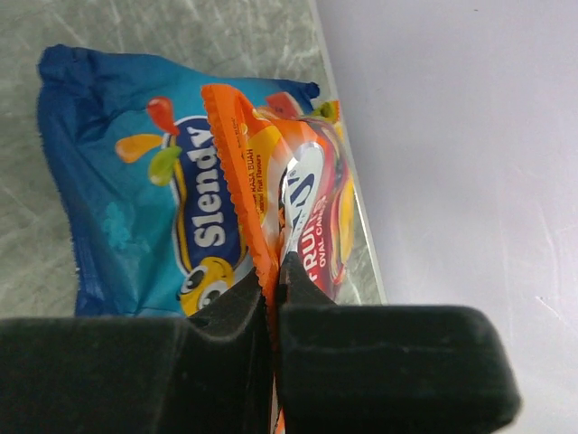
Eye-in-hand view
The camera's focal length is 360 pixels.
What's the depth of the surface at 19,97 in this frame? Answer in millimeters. Its depth is about 167 mm.
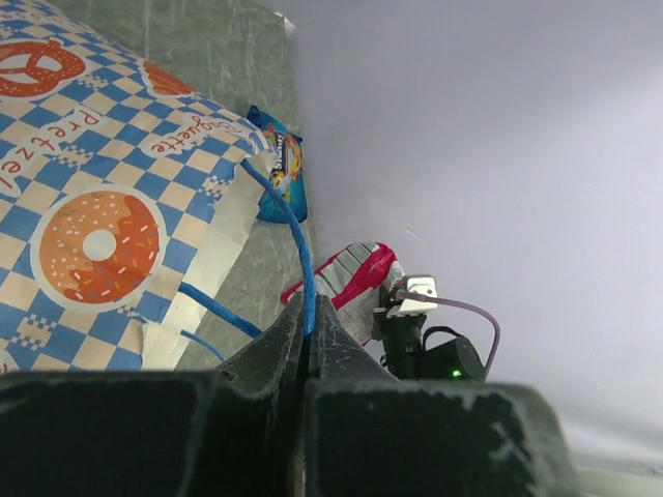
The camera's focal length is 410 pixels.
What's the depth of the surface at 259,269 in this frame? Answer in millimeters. Its depth is about 713 mm.
